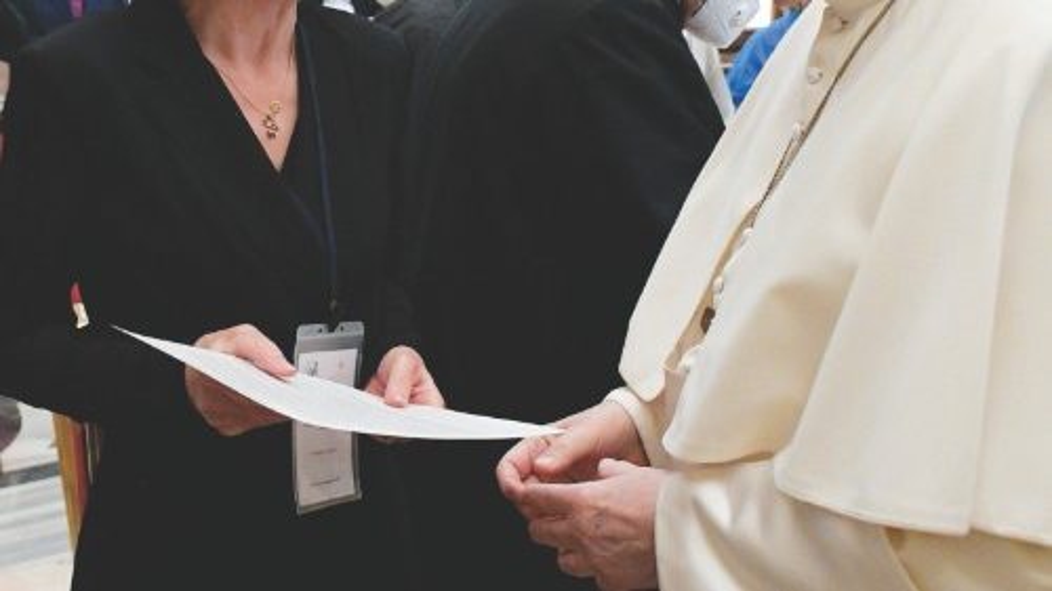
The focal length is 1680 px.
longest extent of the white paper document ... 268mm.
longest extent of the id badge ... 130mm.
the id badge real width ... 45mm.
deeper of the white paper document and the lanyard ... The lanyard.
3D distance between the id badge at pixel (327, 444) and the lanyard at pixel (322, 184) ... 184mm.
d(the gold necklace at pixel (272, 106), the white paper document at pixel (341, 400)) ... 270mm.
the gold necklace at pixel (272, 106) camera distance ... 1200mm.
